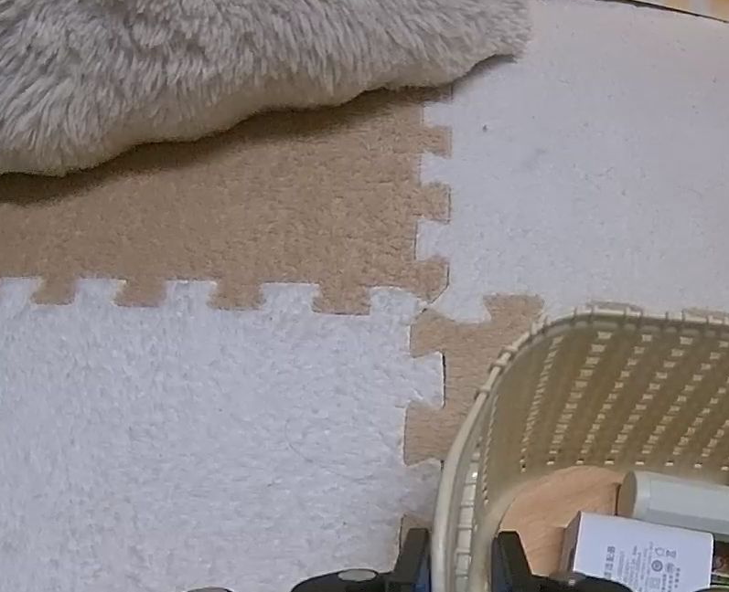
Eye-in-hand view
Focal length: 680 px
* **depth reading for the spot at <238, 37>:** 29.5 cm.
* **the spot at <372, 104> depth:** 37.5 cm.
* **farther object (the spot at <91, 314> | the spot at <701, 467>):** The spot at <91, 314>.
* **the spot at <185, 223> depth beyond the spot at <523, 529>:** 11.1 cm.
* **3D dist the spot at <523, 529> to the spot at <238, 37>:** 24.1 cm.
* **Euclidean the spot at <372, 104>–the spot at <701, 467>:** 25.7 cm.
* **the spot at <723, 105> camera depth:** 38.4 cm.
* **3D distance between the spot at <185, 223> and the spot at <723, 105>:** 33.1 cm.
